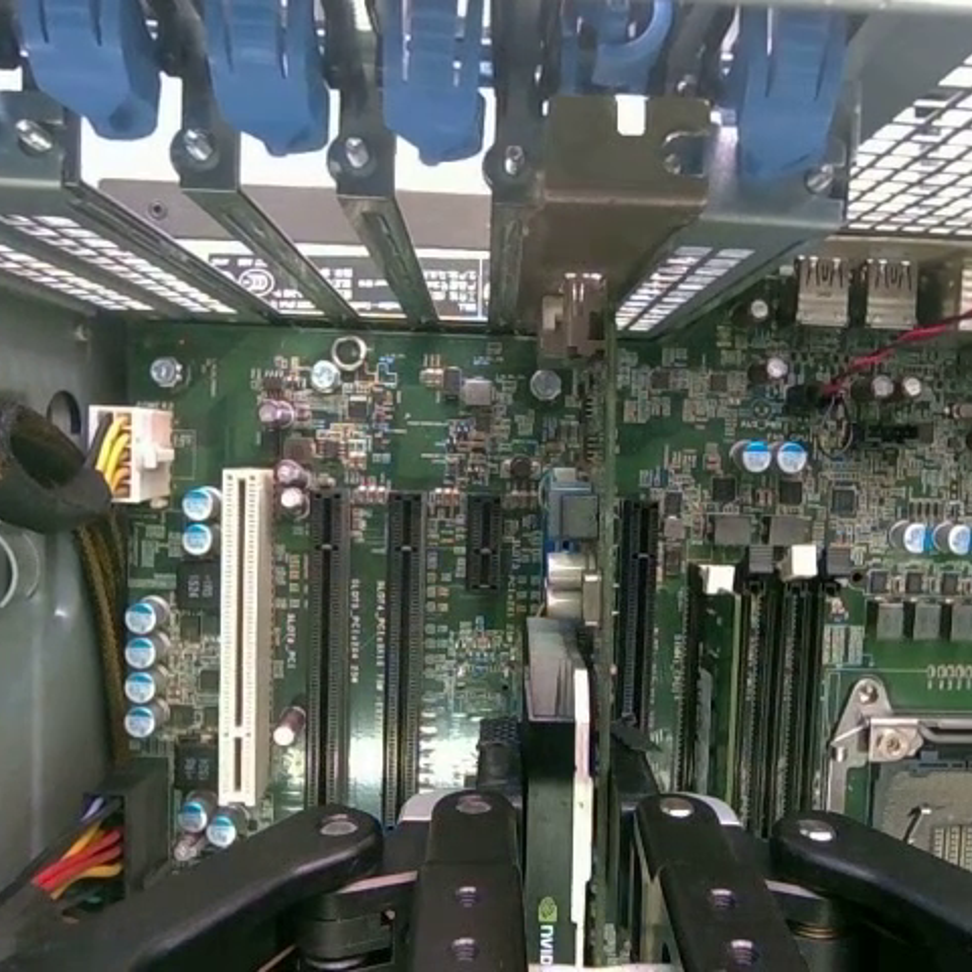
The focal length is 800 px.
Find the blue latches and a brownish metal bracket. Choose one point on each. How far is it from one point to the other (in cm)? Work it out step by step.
Blue latches: at (264, 69), depth: about 8.9 cm
Brownish metal bracket: at (590, 203), depth: about 10.1 cm
Offset in the image plane: about 3.9 cm
Depth offset = 10.1 - 8.9 = 1.2 cm
Straight-line distance = sqrt(offset in the image plane^2 + depth offset^2) = sqrt(3.9^2 + 1.2^2) = 4.1 cm
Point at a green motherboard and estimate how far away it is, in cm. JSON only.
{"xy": [446, 406], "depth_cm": 21.4}
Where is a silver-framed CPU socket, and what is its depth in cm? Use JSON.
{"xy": [950, 778], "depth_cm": 22.2}
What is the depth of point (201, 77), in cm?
9.9
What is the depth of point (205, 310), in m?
0.193
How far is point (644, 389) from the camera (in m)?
0.215
